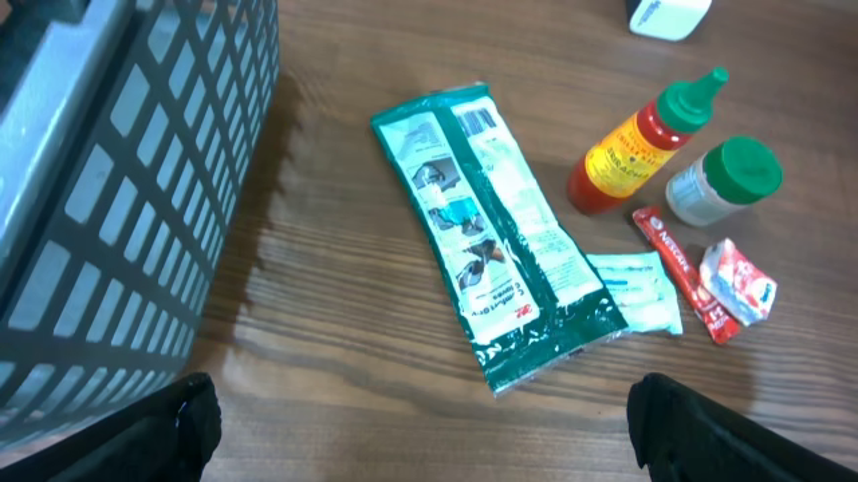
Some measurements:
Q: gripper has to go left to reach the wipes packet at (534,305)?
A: No.
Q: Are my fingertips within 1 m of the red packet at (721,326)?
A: Yes.
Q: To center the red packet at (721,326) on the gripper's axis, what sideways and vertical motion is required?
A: Right by 0.290 m, down by 0.192 m.
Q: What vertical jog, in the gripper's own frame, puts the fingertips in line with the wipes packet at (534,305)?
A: Down by 0.144 m.
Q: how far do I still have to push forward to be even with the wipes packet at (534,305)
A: 0.244 m.
